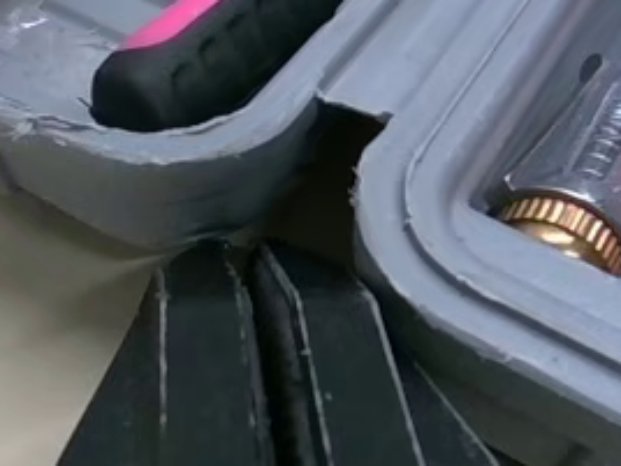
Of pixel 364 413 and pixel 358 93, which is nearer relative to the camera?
pixel 364 413

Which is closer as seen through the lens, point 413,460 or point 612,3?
point 413,460

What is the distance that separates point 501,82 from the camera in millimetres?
91

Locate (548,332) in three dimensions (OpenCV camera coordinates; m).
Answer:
(0.019, 0.008, 0.075)

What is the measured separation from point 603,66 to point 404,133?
0.038 metres

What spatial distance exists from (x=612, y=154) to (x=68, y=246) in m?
0.062

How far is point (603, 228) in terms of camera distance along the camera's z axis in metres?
0.094

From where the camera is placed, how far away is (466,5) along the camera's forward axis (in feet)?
0.322

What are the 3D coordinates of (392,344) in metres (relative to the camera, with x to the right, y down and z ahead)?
(0.006, 0.009, 0.075)

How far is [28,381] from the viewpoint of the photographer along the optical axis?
100 millimetres

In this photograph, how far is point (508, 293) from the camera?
77mm

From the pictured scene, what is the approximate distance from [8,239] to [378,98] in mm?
50

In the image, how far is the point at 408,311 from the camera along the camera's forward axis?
7.6cm

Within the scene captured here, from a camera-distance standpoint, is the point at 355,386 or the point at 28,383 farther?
the point at 28,383

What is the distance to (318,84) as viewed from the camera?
8.8 cm

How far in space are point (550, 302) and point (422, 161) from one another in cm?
1.7

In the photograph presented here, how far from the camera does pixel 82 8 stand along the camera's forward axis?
12.1 cm
